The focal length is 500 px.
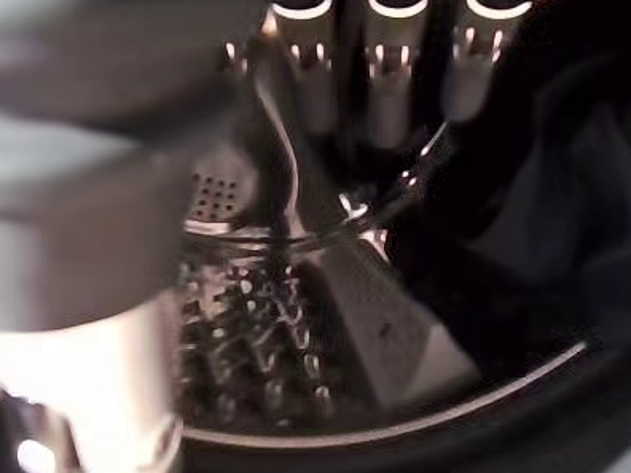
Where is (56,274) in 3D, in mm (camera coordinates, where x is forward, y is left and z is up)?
(67, 34, -5)

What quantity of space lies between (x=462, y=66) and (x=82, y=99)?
0.110m

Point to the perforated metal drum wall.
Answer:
[254,338]

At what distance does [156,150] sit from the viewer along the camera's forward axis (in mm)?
62

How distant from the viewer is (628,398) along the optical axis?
0.687ft

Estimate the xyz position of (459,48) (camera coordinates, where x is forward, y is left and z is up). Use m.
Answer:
(0.131, -0.037, 0.049)

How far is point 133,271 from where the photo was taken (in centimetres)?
7.2

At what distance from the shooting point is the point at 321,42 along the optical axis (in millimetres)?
132

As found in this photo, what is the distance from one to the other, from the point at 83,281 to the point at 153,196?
0.051 feet

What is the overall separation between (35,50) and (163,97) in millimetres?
14

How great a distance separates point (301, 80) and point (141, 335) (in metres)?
0.099

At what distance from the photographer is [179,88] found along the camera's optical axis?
0.061 m

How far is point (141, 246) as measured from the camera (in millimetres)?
70

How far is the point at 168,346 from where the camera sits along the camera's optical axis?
8.5cm

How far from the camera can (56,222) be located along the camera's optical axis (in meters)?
0.061
